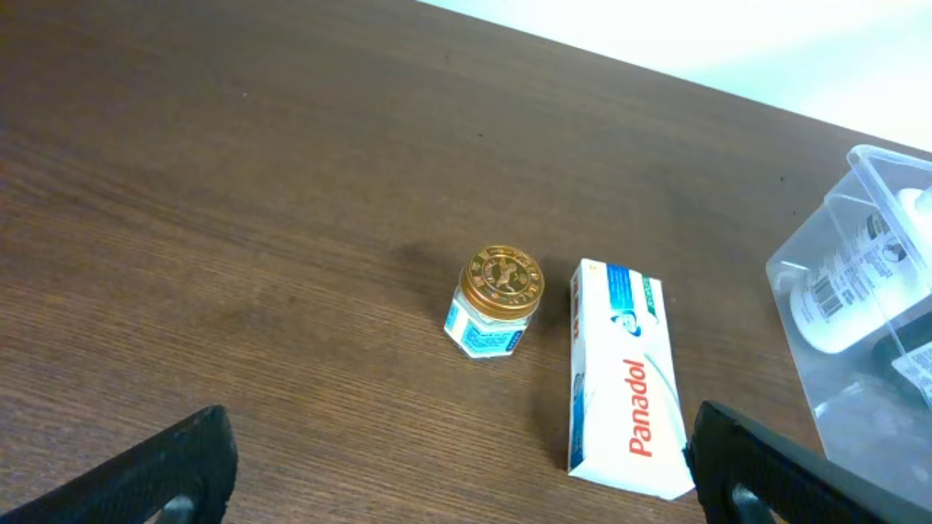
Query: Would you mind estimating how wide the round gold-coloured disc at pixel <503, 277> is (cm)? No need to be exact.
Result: 4 cm
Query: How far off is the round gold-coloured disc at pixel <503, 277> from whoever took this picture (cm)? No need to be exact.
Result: 22 cm
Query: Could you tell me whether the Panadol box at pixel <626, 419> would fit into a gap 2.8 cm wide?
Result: no
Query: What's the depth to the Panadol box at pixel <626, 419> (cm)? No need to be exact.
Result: 22 cm
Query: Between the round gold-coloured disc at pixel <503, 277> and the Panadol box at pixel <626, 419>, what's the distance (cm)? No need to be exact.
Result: 9 cm
